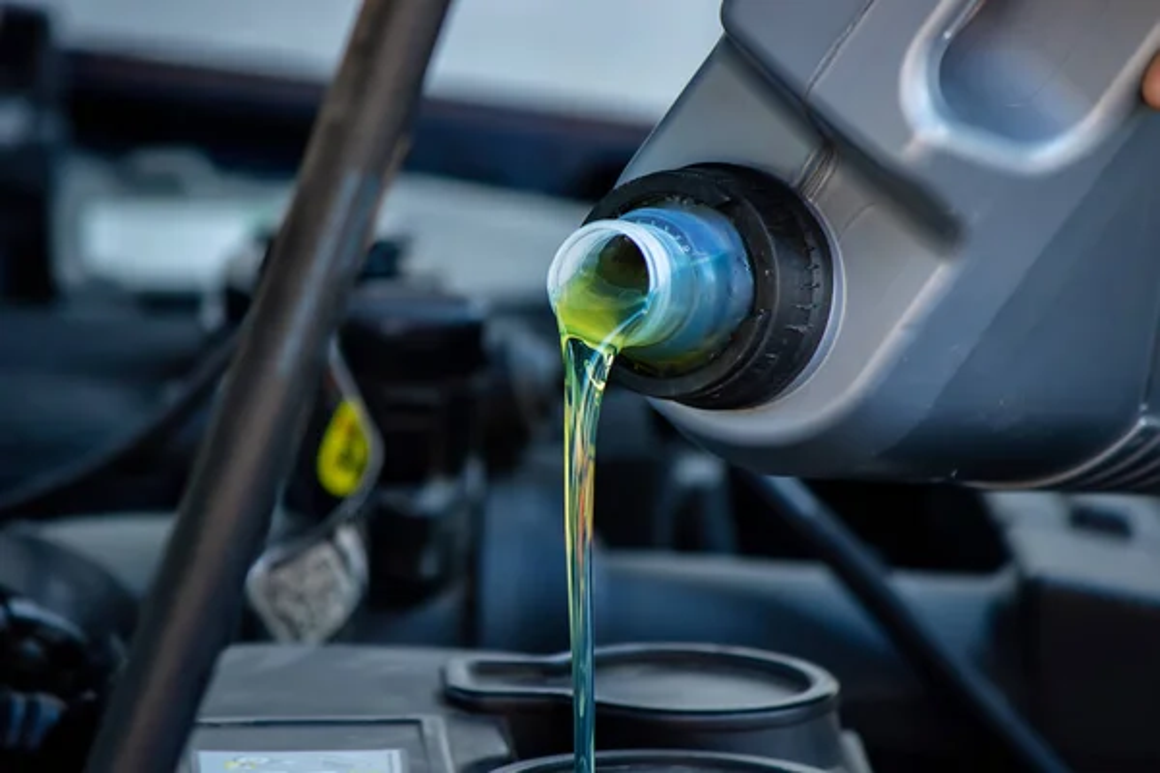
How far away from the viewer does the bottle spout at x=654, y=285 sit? About 69.6 centimetres.
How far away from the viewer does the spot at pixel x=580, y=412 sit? About 73.8 centimetres.
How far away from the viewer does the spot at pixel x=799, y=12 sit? About 73.6 centimetres.
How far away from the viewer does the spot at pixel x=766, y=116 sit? About 74.3 centimetres.
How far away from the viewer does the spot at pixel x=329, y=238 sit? About 71.6 centimetres.
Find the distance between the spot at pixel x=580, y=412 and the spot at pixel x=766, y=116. Looks like 8.9 centimetres.
